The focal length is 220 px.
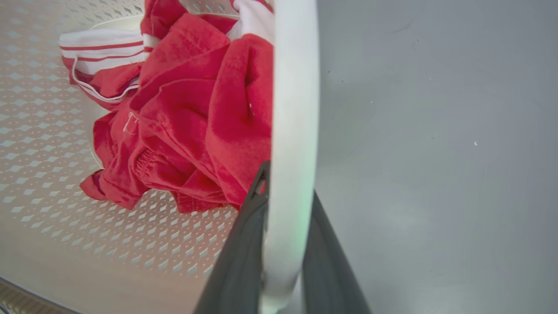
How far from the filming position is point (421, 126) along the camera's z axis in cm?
21.1

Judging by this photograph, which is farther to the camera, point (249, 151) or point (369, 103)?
point (369, 103)

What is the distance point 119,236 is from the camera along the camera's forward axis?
0.200m

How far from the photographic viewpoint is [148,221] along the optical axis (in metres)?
0.211

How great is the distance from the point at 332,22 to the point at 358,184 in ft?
0.552

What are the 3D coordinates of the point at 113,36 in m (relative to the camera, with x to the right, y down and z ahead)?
(-0.174, -0.127, 0.225)

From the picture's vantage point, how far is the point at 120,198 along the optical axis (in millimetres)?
208

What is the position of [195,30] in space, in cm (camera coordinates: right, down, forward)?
(-5.5, -8.4, 14.3)

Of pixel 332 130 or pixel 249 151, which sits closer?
pixel 249 151

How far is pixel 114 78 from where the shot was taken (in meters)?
0.218

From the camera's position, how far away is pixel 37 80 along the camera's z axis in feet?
0.689

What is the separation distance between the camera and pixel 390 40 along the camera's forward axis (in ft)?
0.654

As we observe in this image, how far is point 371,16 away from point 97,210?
33.0 cm

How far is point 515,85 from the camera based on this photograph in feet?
0.607

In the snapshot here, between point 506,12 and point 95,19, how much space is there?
395 mm

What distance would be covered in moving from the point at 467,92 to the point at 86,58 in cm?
38.8

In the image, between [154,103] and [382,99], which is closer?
[154,103]

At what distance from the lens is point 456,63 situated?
0.192m

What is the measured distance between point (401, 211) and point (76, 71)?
38.7 cm

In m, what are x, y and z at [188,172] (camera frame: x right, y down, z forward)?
(-0.066, 0.013, 0.162)

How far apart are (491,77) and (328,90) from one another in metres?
0.147
